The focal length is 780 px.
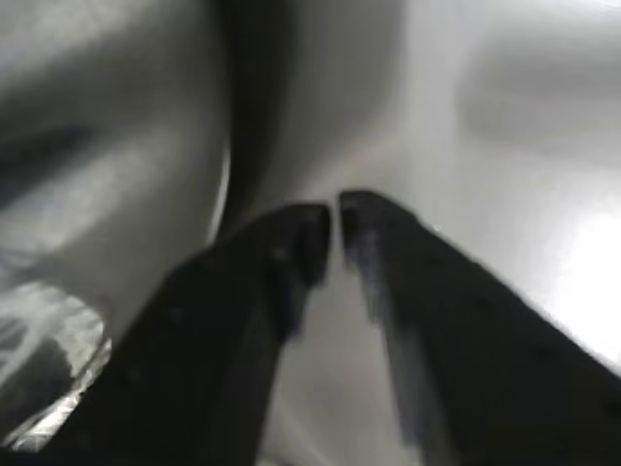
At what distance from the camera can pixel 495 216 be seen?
15.3cm

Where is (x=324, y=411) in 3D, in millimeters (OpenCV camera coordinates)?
(4, 52, 223)

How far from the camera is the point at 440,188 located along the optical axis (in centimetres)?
15.8

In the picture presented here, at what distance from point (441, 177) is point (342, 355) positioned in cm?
6.8

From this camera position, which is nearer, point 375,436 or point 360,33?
point 360,33

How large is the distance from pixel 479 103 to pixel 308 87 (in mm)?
42

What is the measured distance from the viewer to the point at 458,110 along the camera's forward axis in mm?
146

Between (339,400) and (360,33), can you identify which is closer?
(360,33)

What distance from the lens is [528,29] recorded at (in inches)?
5.02

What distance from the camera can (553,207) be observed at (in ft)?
0.468

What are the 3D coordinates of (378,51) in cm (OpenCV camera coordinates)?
(1.3, -3.6, 15.1)

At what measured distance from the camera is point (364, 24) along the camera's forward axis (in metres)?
0.150

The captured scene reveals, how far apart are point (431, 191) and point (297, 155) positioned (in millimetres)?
36

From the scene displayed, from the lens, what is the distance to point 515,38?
0.130 metres

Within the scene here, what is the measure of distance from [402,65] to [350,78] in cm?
1.4

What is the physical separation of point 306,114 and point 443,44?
0.042 metres

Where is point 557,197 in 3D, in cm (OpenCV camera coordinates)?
(4.6, -0.7, 14.1)

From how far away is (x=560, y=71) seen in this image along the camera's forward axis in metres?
0.128

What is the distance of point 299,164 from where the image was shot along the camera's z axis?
0.594 feet

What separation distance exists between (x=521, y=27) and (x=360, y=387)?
112mm
